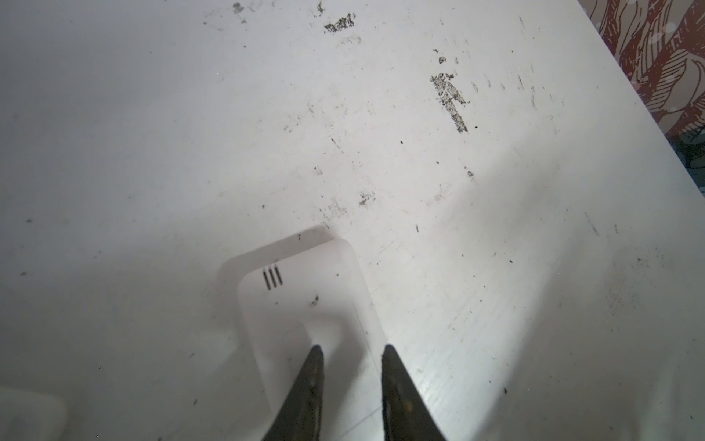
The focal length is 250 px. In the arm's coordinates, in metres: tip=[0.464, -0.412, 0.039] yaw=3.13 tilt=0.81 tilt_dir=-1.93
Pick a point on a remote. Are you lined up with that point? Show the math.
Remote: at (305, 301)
Going straight down, the gripper lands at: (342, 354)
Gap right in the picture ≈ -0.016 m
Gap up in the picture ≈ 0.019 m
Picture right, in the arm's axes = (cos(yaw), sin(yaw)) = (cos(3.13), sin(3.13)) = (-1.000, 0.012)
Picture up, in the arm's axes = (-sin(yaw), cos(yaw)) = (-0.012, -1.000)
Move = gap right × picture right + gap up × picture up = -0.016 × (-1.000, 0.012) + 0.019 × (-0.012, -1.000) = (0.016, -0.019) m
New position = tip + move = (0.464, -0.412) + (0.016, -0.019) = (0.480, -0.431) m
Length of the move = √(0.016² + (-0.019)²) = 0.025 m
Lined up (within 0.02 m)? 0.025 ≥ 0.02, so no
